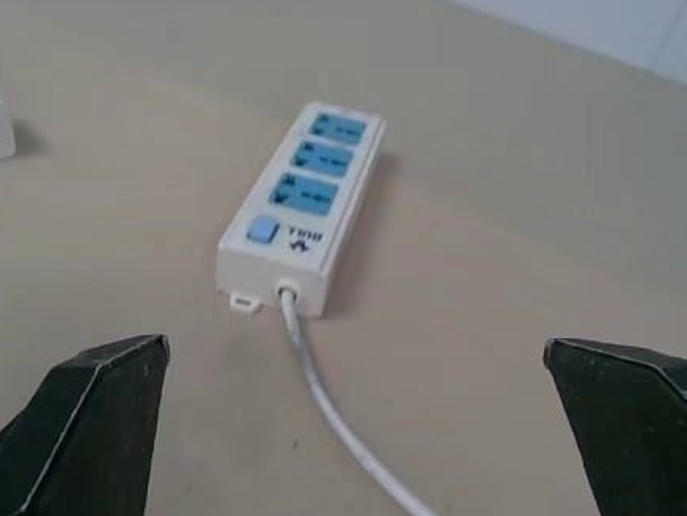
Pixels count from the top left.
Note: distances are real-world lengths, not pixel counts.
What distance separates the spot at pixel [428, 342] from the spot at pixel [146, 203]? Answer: 7.3 inches
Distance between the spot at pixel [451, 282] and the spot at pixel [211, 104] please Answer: 8.9 inches
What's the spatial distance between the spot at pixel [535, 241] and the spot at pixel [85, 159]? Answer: 11.5 inches
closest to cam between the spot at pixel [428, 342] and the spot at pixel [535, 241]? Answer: The spot at pixel [428, 342]
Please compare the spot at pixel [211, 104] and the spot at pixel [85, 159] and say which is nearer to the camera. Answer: The spot at pixel [85, 159]
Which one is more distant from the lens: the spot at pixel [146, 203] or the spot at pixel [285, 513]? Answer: The spot at pixel [146, 203]
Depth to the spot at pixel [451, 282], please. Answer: 14.4 inches
